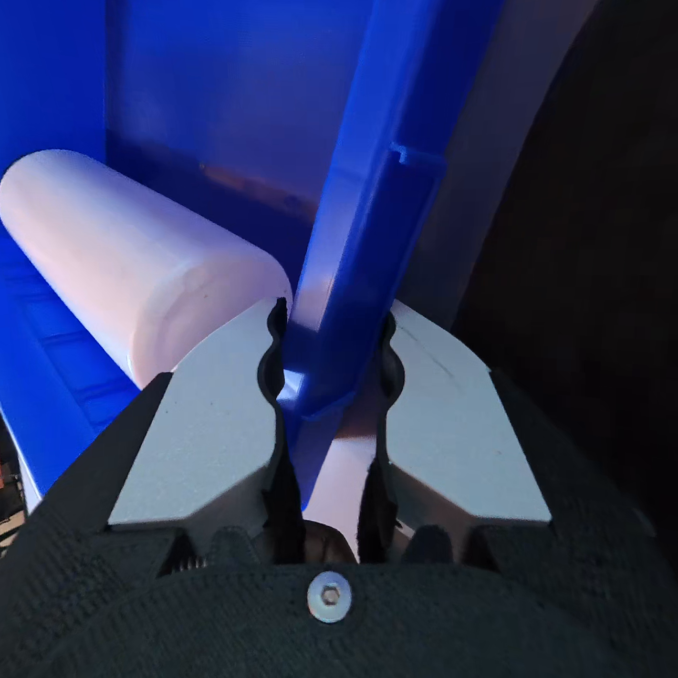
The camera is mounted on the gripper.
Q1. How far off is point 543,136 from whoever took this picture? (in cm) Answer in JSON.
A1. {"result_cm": 9.2}

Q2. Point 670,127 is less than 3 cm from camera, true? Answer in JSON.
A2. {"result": false}

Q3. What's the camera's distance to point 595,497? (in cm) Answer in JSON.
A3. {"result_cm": 6.6}

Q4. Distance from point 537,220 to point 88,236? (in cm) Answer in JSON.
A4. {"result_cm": 16.2}

